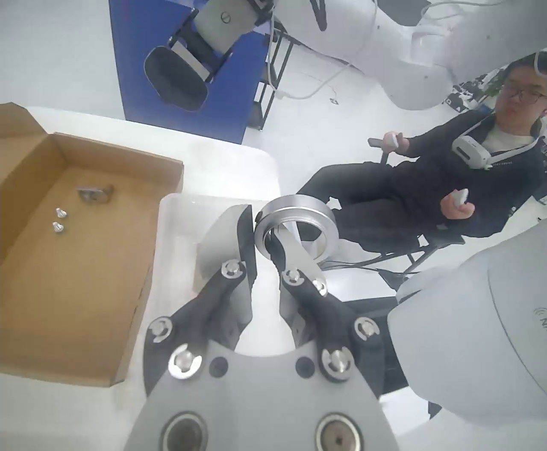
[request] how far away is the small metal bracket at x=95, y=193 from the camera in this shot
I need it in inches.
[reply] About 12.6 inches
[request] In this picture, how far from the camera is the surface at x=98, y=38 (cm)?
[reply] About 182.6 centimetres
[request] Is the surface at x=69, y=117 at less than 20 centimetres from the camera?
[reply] No
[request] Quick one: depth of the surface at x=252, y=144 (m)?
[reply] About 1.712 metres
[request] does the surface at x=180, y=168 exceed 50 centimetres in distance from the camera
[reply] No
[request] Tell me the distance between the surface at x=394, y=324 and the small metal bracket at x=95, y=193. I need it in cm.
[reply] About 54.5 centimetres
